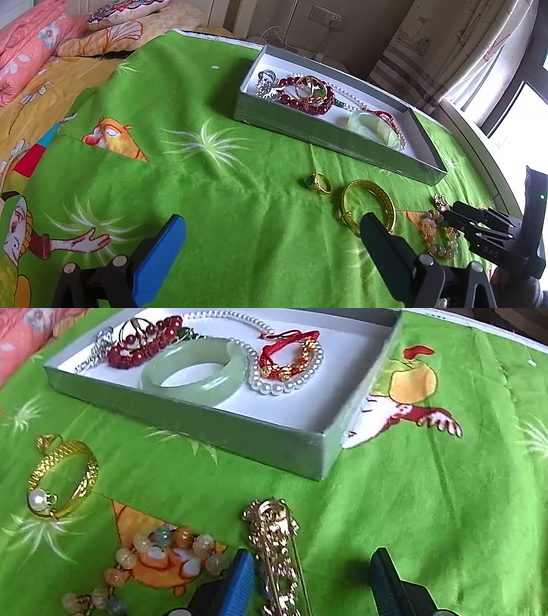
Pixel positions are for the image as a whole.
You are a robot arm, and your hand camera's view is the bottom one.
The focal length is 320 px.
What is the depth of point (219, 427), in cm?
15.6
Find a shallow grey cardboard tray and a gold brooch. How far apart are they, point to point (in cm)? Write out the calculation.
Shallow grey cardboard tray: at (207, 423), depth ≈ 15.8 cm
Gold brooch: at (281, 568), depth ≈ 12.6 cm
Difference across the image ≈ 7.8 cm
Depth difference = 15.8 - 12.6 = 3.2 cm
Straight-line distance = sqrt(difference across the image^2 + depth difference^2) = sqrt(7.8^2 + 3.2^2) = 8.4 cm
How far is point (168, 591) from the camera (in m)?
0.12
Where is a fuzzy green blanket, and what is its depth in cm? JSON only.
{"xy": [491, 511], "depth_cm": 14.3}
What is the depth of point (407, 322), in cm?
28.6
